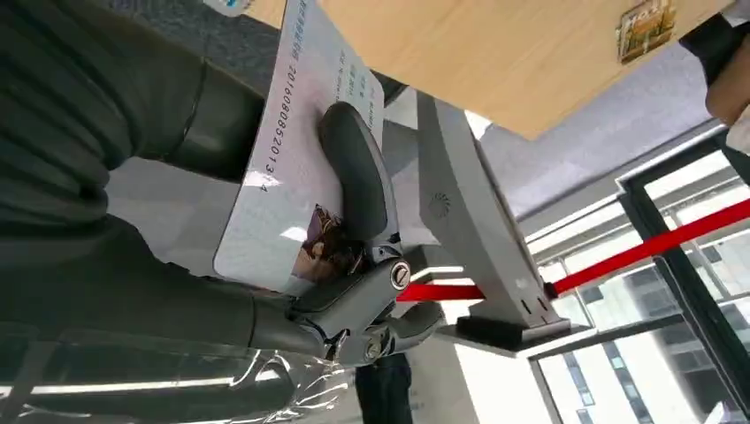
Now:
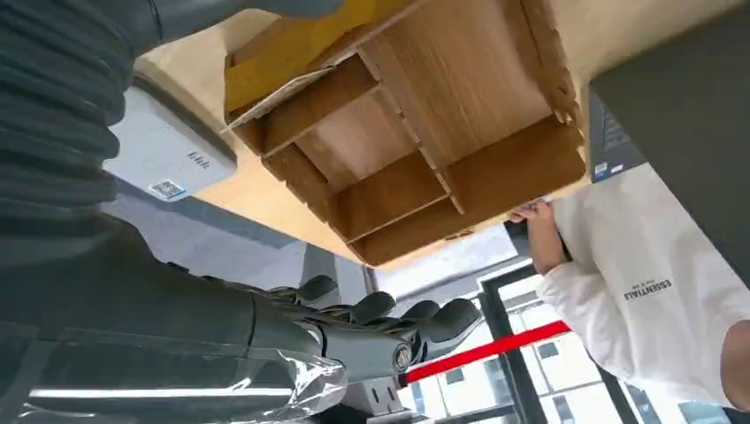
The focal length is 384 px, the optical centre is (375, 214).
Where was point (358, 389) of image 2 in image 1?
[503, 302]
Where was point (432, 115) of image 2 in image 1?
out of view
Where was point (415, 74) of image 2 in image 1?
out of view
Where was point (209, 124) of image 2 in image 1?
out of view
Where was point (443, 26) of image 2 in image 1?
out of view
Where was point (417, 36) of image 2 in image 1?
out of view
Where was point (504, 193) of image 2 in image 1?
out of view
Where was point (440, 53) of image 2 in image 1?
out of view
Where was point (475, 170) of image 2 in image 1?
out of view
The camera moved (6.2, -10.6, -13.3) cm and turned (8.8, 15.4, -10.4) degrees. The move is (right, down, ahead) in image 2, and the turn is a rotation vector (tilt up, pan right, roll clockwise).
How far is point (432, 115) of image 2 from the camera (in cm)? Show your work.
Match in image 1: out of view, so can't triangulate
Estimated depth ≈ 30.2 cm
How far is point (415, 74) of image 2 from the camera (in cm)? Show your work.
Match in image 1: out of view, so can't triangulate
Estimated depth ≈ 27.7 cm
